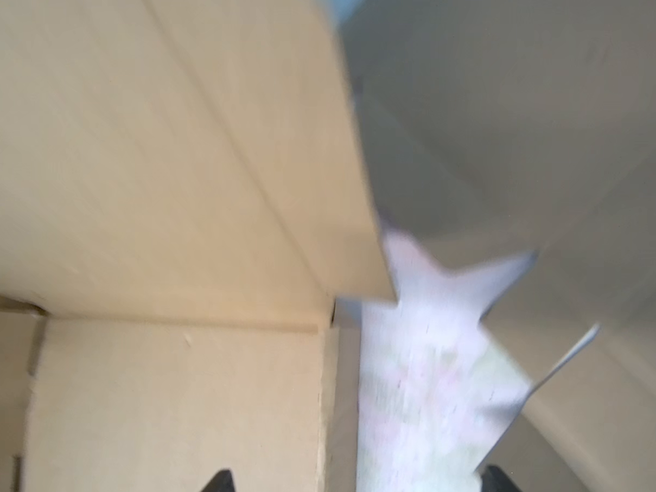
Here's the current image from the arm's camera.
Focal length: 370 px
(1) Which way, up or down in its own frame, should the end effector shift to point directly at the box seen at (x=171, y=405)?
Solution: down
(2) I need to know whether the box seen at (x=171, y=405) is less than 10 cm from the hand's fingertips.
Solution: no
